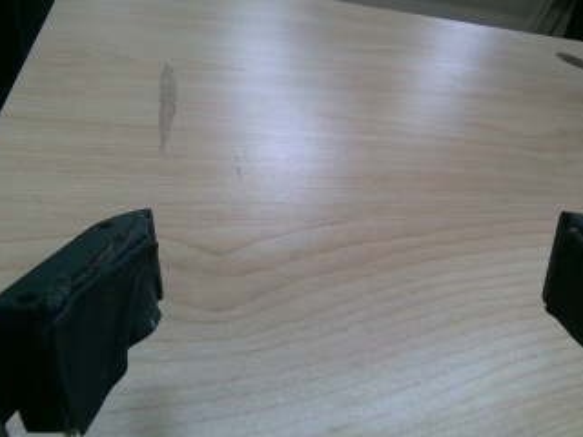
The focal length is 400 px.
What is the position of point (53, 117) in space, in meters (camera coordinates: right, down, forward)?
(-0.117, -0.050, 0.200)

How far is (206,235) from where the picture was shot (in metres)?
0.163

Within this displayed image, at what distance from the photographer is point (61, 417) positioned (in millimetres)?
62

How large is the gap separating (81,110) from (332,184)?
135mm

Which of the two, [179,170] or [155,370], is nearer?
[155,370]

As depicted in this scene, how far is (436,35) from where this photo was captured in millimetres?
425

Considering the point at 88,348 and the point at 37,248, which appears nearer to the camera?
the point at 88,348

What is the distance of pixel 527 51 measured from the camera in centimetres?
45.4

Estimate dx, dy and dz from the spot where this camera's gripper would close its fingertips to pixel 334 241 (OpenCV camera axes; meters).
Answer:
(0.003, 0.008, 0.062)

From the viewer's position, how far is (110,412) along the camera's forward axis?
0.111m

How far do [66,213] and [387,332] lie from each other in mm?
132

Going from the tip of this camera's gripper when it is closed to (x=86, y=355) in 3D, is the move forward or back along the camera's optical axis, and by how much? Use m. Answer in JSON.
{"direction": "back", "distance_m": 0.045}

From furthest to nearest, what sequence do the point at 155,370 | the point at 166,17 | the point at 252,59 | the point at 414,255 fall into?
the point at 166,17
the point at 252,59
the point at 414,255
the point at 155,370

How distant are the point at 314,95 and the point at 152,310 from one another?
8.39 inches

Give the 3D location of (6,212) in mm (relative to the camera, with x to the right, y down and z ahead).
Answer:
(-107, -2, 154)

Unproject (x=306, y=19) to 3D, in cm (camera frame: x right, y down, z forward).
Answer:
(1.5, -18.9, 37.3)

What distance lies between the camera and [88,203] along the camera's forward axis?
6.48 inches

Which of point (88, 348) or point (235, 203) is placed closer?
point (88, 348)

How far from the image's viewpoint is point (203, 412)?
0.115 meters

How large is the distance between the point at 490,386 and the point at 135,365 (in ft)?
0.391

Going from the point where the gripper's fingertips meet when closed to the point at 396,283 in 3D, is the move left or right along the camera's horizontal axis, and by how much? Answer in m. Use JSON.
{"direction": "right", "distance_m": 0.028}

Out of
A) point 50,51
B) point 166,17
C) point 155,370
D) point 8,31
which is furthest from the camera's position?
point 8,31

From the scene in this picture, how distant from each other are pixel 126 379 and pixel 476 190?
197 millimetres

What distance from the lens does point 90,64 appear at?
242 millimetres

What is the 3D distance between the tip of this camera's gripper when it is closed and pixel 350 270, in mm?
56

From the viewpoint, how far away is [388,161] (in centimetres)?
22.6

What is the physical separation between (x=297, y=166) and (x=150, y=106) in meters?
0.089
